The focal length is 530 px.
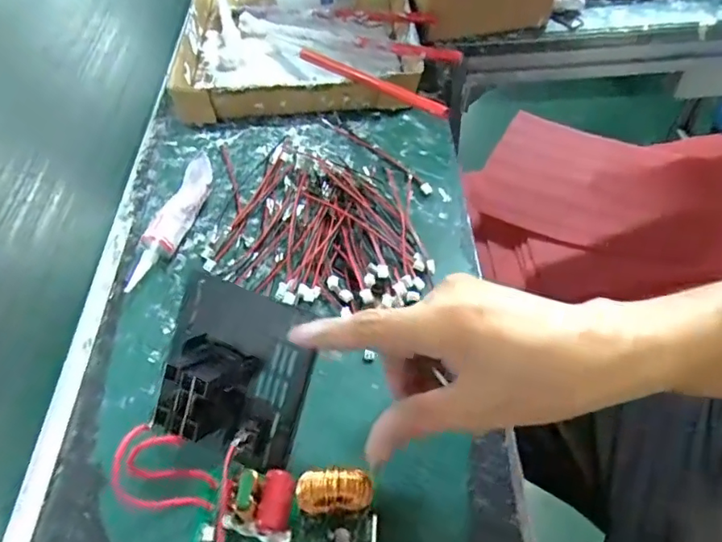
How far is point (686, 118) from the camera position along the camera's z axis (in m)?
1.214

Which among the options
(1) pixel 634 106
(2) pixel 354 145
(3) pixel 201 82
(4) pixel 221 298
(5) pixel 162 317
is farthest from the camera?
(1) pixel 634 106

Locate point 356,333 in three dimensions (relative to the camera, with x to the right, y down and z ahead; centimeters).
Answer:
(-0.2, 3.0, 25.8)

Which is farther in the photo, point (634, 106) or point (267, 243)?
point (634, 106)

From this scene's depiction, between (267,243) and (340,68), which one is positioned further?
(340,68)

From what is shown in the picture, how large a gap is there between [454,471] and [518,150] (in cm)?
93.9

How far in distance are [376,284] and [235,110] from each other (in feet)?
0.822

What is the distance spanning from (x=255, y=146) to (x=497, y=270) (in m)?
0.626

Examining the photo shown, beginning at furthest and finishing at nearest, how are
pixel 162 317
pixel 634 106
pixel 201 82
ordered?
pixel 634 106 → pixel 201 82 → pixel 162 317

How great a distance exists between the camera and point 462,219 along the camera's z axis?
430 mm

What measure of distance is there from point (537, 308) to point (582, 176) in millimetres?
894

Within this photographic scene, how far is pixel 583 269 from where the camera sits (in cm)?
98.6

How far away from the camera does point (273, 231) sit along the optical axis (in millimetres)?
422

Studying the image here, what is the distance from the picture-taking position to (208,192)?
17.34 inches

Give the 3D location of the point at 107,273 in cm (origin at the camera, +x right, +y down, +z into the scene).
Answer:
(-19.6, 0.2, 41.3)

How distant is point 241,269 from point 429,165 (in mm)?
188

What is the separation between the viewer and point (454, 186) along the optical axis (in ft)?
1.486

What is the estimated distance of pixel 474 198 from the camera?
1.034m

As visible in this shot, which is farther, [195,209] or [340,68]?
[340,68]

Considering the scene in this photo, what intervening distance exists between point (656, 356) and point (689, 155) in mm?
984

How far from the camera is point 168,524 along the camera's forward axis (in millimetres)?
293

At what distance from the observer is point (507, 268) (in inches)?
39.46

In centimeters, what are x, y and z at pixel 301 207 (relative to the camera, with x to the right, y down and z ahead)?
(-4.7, -5.1, 42.7)
